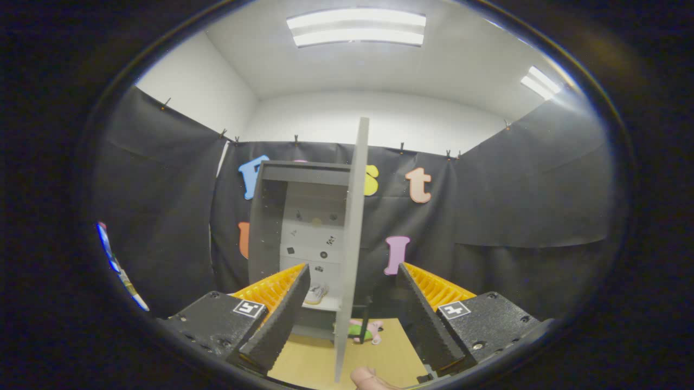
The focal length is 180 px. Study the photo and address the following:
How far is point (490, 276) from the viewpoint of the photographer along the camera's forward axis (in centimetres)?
67.1

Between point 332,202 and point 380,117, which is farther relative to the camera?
point 380,117

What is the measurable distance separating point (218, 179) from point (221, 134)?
41.7 cm

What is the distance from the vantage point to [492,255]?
703mm

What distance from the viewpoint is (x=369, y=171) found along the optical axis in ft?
3.905

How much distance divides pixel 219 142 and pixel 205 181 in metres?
0.372

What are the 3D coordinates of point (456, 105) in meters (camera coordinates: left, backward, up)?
(-1.278, -1.604, 1.375)

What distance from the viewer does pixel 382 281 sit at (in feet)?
3.436

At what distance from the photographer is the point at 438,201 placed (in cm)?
112.7

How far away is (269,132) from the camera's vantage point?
1590 millimetres

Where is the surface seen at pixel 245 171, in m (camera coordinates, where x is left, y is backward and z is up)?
(0.796, -1.126, 0.260)

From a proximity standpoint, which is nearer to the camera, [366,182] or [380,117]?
[366,182]

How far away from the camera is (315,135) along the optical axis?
1.550 metres

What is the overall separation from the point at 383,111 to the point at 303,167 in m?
1.417

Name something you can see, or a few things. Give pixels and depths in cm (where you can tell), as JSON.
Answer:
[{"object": "cabinet", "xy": [295, 217], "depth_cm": 87.3}, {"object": "open door", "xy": [352, 238]}]

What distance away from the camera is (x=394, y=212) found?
112.9cm

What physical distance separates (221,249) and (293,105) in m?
1.813

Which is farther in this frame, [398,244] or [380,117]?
[380,117]
